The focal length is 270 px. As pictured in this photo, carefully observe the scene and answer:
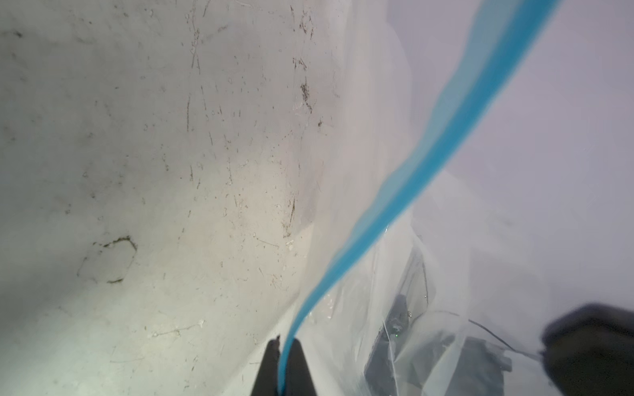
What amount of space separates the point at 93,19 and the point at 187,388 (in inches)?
7.16

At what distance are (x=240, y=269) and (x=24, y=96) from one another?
0.137 meters

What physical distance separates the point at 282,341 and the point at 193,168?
0.145 metres

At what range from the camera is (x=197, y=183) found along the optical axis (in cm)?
15.6

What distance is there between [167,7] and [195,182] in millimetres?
94

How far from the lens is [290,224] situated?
9.26 inches

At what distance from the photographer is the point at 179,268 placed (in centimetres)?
14.2

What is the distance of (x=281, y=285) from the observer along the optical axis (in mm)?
220

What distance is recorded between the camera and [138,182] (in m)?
0.126

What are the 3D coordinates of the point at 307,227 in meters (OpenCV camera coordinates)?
(-0.011, 0.026, 0.258)

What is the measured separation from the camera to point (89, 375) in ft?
0.339

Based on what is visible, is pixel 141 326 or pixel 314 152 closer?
pixel 141 326

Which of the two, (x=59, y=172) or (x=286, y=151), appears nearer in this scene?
(x=59, y=172)

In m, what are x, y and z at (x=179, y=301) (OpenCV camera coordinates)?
(-0.077, 0.054, 0.142)

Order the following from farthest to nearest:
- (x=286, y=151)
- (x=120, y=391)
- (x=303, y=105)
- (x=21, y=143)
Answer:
(x=303, y=105)
(x=286, y=151)
(x=120, y=391)
(x=21, y=143)

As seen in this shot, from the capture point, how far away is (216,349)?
0.529 feet

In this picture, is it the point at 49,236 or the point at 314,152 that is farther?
the point at 314,152

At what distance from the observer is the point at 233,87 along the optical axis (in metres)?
0.186

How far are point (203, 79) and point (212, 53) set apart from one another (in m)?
0.020

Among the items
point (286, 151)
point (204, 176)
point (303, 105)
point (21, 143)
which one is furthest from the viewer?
point (303, 105)

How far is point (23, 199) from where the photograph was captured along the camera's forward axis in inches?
3.51

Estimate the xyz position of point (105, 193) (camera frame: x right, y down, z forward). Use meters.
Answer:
(-0.098, -0.002, 0.113)
